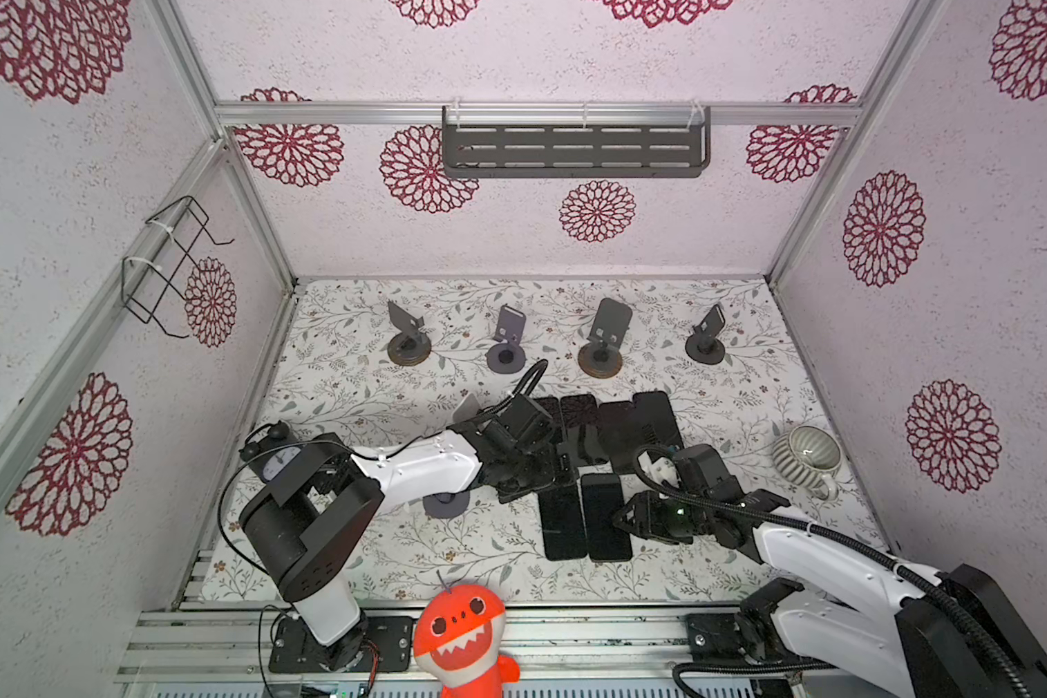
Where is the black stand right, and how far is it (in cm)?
(703, 346), 107.2 cm
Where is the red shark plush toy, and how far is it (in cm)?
(455, 623), 69.3 cm
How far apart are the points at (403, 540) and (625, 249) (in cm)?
80.5
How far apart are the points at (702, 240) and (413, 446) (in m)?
0.920
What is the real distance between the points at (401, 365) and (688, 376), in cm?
59.8
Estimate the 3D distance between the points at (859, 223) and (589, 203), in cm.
52.9
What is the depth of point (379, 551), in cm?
84.3
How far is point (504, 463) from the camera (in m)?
0.679
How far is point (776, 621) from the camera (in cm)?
63.5
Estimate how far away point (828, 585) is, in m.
0.536
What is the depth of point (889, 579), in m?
0.477
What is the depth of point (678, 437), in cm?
97.2
